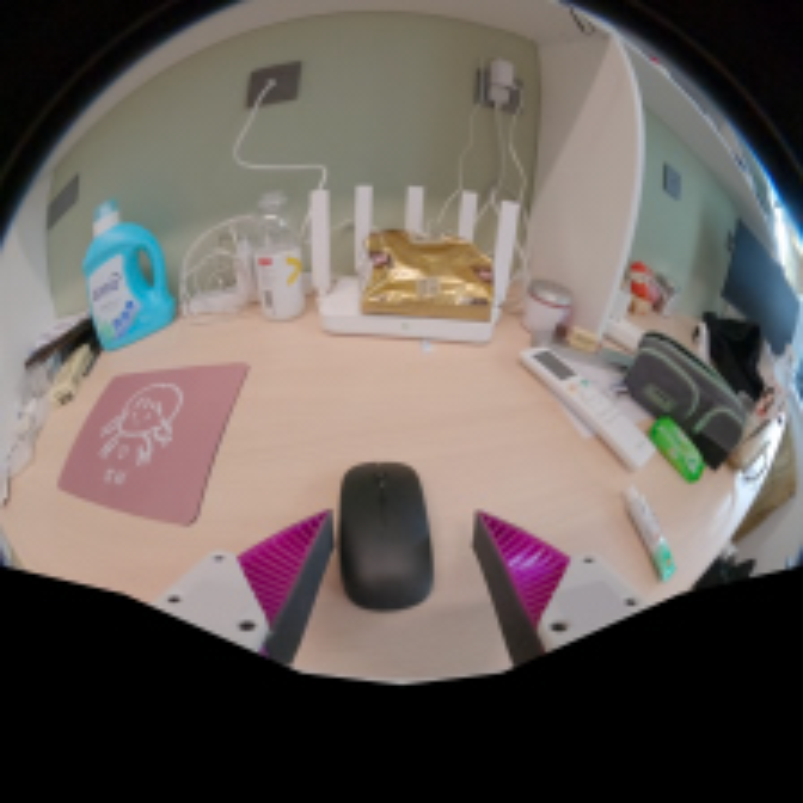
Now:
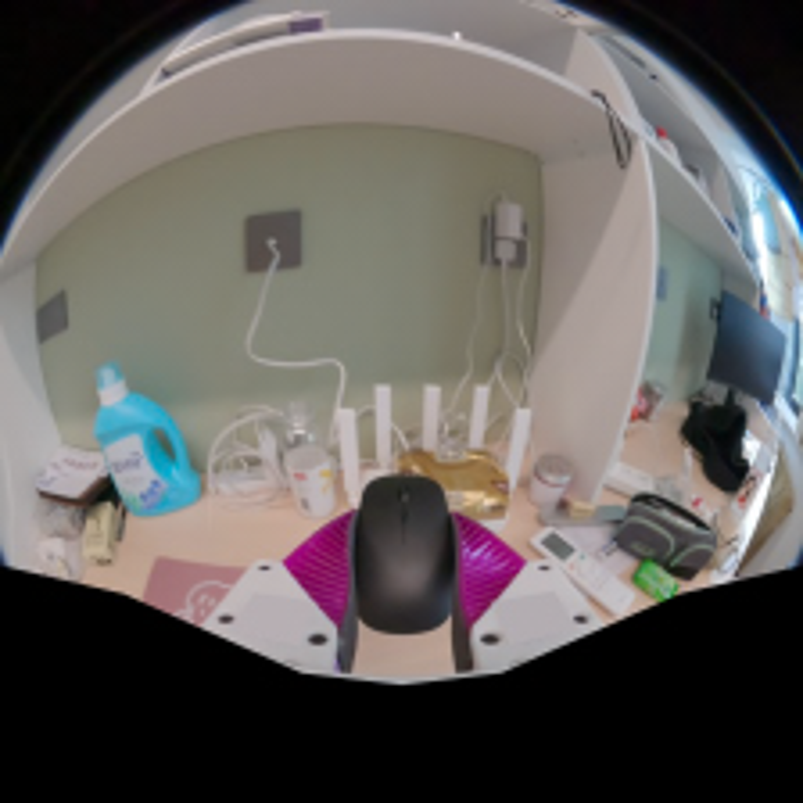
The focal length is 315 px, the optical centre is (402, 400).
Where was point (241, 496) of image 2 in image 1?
[212, 312]
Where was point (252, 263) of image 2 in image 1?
[251, 100]
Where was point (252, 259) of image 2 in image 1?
[251, 97]
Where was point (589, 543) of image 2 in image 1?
[594, 379]
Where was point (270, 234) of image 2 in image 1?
[270, 76]
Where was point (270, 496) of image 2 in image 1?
[239, 308]
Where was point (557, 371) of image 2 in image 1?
[556, 203]
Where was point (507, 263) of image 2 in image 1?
[500, 106]
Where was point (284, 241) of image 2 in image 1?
[283, 81]
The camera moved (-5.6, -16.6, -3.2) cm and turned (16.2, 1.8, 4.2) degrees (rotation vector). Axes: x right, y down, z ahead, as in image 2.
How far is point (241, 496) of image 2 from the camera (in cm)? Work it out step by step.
Match in image 1: (212, 312)
Lens distortion: too large to triangulate
Estimated depth: about 48.4 cm
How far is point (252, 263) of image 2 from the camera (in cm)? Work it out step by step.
Match in image 1: (251, 100)
Lens distortion: too large to triangulate
Estimated depth: about 40.1 cm
